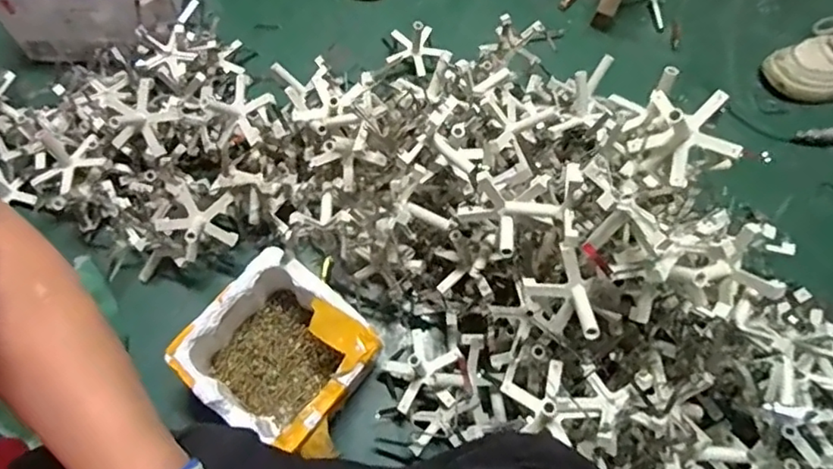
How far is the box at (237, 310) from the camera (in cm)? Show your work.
Opposite edges: (187, 325), (336, 456)
Physical size ~ 25.7 cm
Apparent size = sqrt((336 - 187)**2 + (456 - 325)**2) = 198 px
Focal length ~ 570 px
Distance from the camera = focal length * physical size / apparent size = 570 * 25.7 / 198 = 74.0 cm
